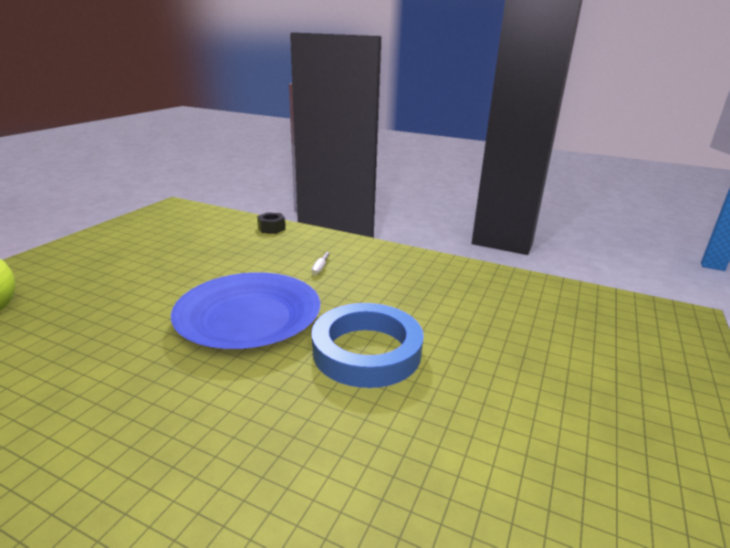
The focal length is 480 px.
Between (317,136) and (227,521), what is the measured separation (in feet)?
6.597

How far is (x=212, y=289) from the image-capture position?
556 mm

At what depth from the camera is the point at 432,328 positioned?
0.523 metres

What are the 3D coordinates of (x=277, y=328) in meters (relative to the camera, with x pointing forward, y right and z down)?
(0.508, -0.092, 0.057)

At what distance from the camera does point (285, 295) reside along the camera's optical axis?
560 mm

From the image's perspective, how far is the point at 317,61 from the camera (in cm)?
202.2

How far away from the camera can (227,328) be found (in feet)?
1.658

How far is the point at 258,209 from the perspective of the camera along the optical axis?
2902 millimetres

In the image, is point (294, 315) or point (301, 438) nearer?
point (301, 438)

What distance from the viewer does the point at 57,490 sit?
333 millimetres

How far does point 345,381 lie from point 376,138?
69.58 inches

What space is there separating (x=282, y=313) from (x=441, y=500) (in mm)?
270

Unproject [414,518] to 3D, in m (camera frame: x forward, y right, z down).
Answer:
(0.321, 0.033, 0.162)

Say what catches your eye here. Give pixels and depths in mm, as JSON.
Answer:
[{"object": "plate", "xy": [245, 310], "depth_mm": 536}, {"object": "nut", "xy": [271, 223], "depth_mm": 735}]

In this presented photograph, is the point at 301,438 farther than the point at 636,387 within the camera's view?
No

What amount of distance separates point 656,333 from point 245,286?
1.520 feet

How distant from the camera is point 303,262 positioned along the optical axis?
658mm

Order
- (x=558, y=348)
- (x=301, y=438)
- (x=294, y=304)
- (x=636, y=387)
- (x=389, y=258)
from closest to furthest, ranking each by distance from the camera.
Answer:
1. (x=301, y=438)
2. (x=636, y=387)
3. (x=558, y=348)
4. (x=294, y=304)
5. (x=389, y=258)
